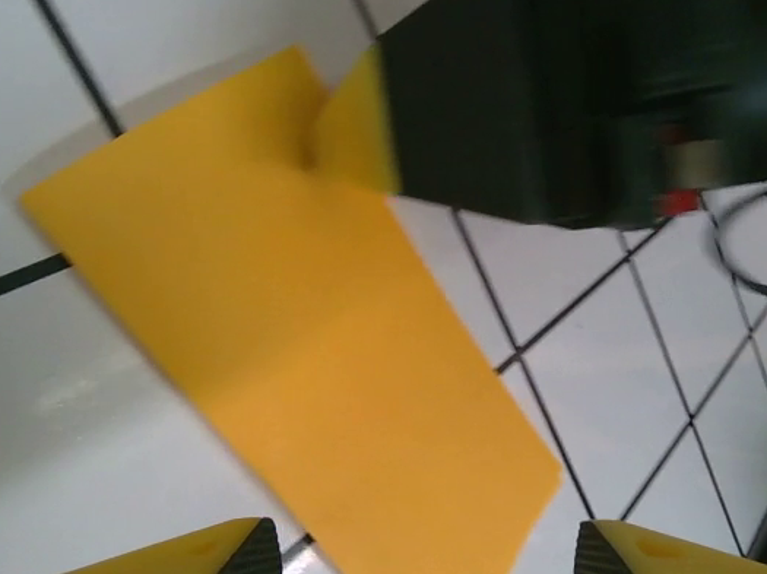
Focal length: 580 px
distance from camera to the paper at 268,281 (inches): 6.8
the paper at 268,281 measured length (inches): 7.6
